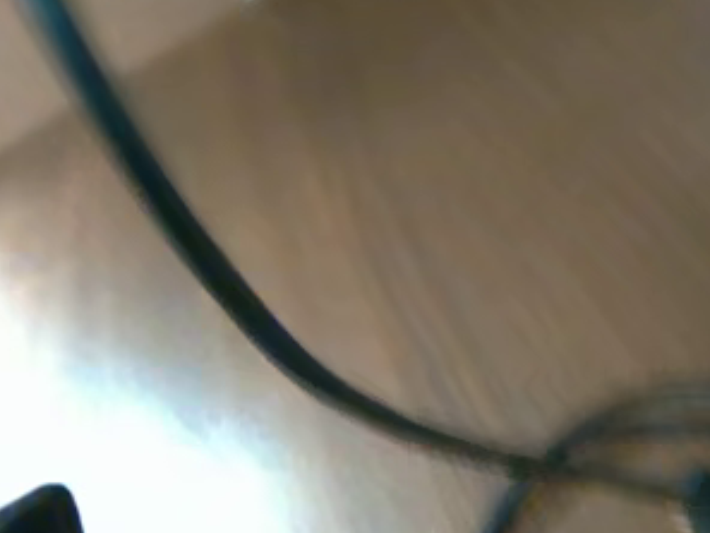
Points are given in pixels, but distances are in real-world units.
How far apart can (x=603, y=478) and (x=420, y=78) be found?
347 mm

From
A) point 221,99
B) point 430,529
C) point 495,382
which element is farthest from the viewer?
point 221,99

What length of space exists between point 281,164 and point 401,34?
15.3cm

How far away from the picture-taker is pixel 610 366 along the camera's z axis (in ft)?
1.132

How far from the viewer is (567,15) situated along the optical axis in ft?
1.775

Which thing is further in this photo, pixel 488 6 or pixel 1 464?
pixel 488 6

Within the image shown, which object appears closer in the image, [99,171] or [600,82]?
[600,82]

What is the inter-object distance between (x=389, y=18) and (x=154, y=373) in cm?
35.5

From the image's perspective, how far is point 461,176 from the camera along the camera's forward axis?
47.7cm

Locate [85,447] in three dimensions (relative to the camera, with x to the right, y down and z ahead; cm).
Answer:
(-15.6, 10.6, 47.2)

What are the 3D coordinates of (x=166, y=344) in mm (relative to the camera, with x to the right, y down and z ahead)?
(-116, 49, 501)

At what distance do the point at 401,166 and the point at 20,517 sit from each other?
0.438 meters

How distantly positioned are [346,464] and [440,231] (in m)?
0.148

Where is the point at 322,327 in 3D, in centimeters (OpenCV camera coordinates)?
(-1.7, 3.4, 44.6)

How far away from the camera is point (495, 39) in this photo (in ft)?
1.840

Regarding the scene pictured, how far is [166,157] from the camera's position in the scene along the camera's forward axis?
661 mm

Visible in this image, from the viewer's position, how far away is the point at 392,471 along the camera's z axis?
1.189ft

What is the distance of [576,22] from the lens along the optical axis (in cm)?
53.0

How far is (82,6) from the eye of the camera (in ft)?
2.489

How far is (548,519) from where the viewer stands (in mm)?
313

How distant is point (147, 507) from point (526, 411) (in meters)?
0.207

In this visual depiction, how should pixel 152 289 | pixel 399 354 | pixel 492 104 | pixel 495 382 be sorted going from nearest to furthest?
pixel 495 382 < pixel 399 354 < pixel 492 104 < pixel 152 289
